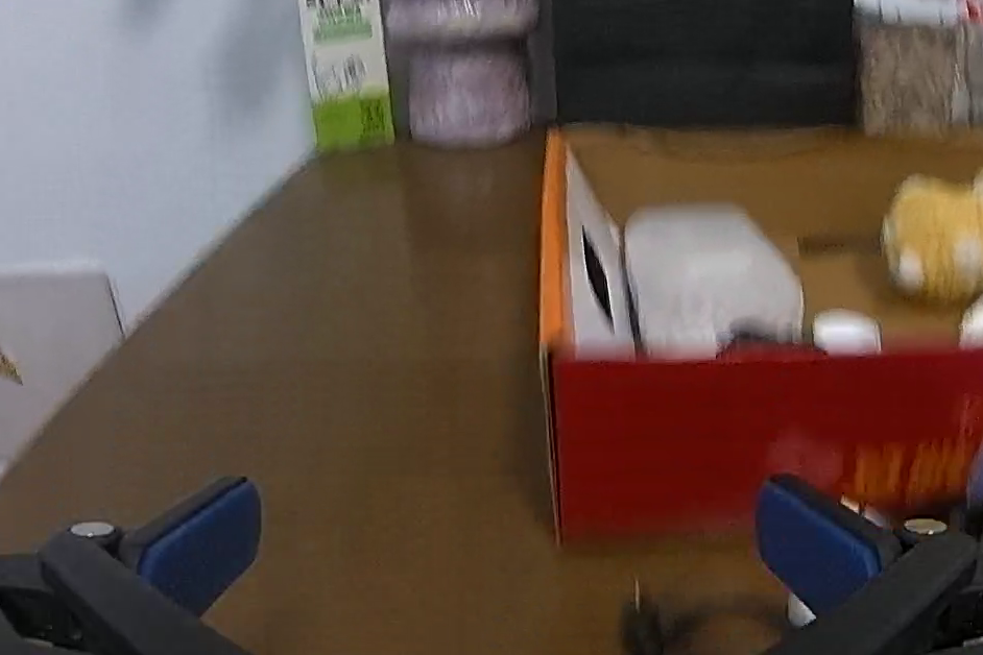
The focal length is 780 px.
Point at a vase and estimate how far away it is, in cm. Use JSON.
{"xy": [460, 7], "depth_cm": 61.3}
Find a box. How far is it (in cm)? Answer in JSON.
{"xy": [657, 445], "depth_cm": 21.0}
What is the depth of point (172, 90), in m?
0.793
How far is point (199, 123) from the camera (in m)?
0.807
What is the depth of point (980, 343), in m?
0.188
